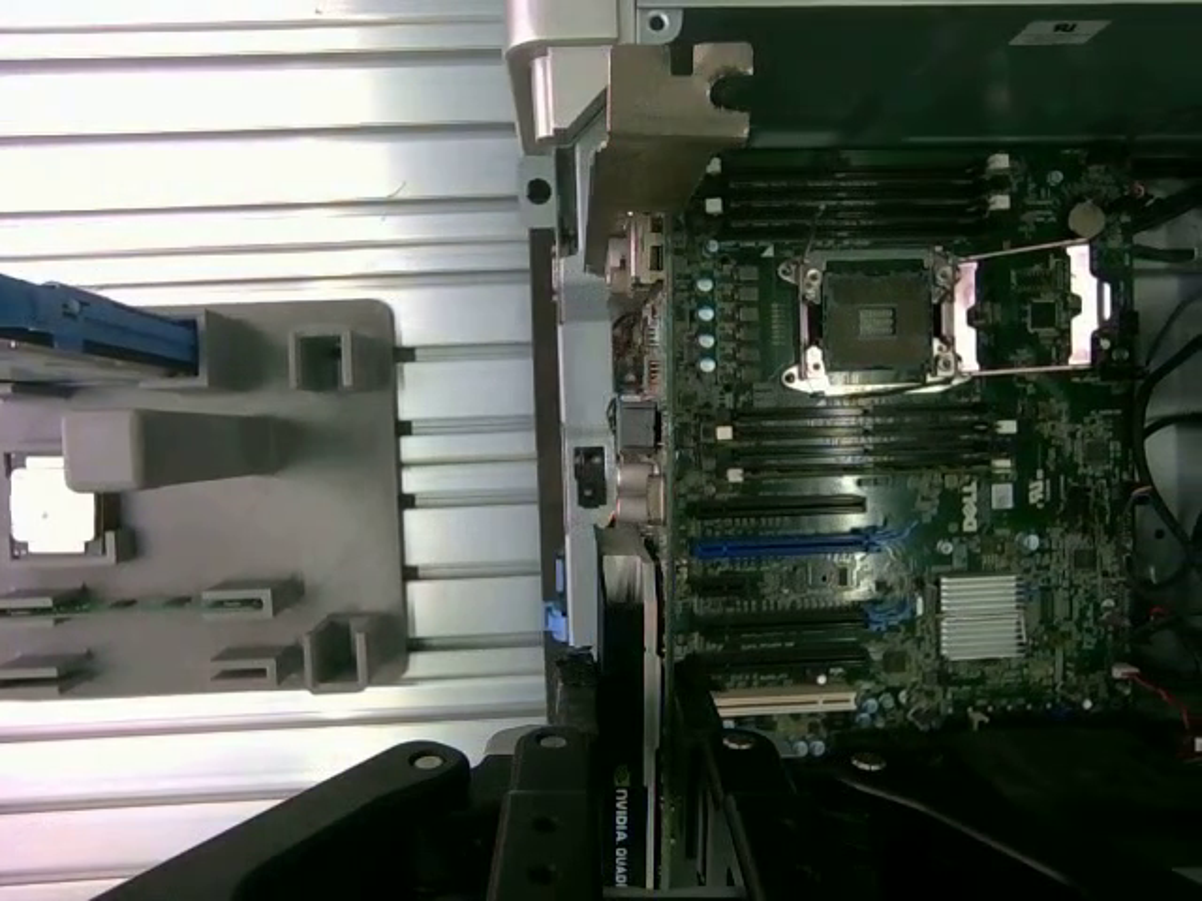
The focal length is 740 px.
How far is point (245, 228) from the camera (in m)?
0.400
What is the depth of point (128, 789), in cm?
40.9
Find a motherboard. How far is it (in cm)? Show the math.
Position in the image: (894, 333)
Opposite edges: (895, 154), (895, 729)
Apparent size = 729 - 154 = 575 px
Actual size ≈ 30.8 cm
Distance = focal length · actual size / apparent size = 740 · 30.8 / 575 = 39.6 cm
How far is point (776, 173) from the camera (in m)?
0.385
